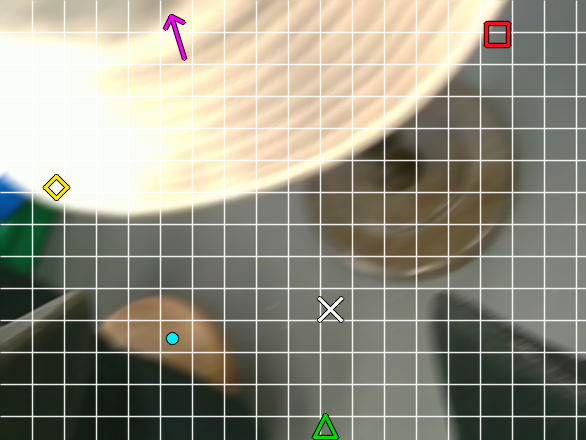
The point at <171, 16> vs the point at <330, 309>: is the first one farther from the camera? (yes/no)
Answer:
No
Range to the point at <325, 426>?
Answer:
Approx. 41 cm
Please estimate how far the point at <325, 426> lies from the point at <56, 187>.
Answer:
Approx. 28 cm
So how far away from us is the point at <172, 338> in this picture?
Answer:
Approx. 46 cm
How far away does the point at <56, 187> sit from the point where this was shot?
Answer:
Approx. 20 cm
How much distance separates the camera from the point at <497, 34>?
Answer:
Approx. 44 cm
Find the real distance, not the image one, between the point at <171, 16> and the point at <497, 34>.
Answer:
Approx. 37 cm
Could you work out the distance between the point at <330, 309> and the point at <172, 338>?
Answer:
Approx. 13 cm
